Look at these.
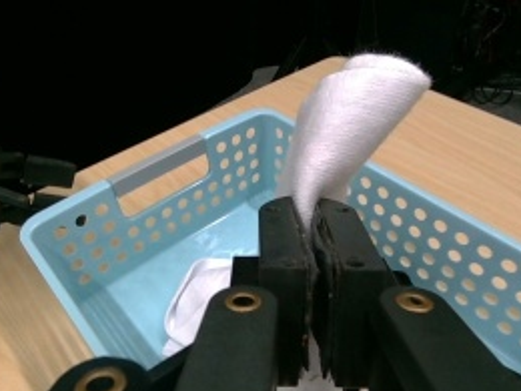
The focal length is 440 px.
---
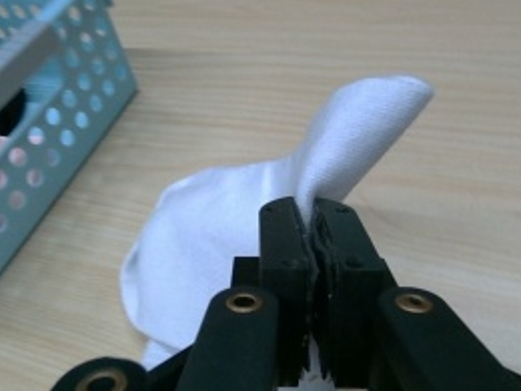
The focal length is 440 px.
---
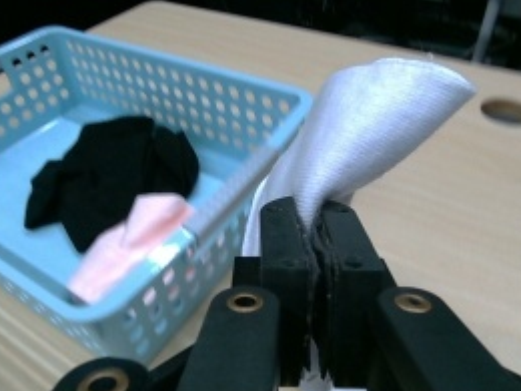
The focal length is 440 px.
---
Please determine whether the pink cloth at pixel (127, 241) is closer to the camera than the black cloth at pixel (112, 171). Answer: Yes.
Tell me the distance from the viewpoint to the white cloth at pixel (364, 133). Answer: 94 mm.
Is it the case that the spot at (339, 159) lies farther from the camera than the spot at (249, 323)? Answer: Yes.
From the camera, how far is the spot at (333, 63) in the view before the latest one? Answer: 284 mm.
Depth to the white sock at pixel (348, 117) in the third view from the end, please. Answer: 94 mm.
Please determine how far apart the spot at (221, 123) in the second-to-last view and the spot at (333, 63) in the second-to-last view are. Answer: 85 mm.
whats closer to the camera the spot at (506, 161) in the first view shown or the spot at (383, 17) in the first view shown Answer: The spot at (506, 161) in the first view shown.
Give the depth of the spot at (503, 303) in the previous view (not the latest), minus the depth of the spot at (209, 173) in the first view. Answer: -186 mm.
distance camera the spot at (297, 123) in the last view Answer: 280 mm.
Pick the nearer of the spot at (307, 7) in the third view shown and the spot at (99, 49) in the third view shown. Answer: The spot at (99, 49) in the third view shown.
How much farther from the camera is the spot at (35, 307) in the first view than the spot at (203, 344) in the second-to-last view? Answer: 263 mm.
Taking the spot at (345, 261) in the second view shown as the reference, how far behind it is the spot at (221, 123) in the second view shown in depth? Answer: 188 mm.
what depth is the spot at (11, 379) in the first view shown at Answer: 282 mm.
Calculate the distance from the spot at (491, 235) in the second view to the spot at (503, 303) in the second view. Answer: 32 mm.
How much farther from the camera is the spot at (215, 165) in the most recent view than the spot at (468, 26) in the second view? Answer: 95 mm.
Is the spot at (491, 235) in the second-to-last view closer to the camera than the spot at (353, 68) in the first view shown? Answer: No.
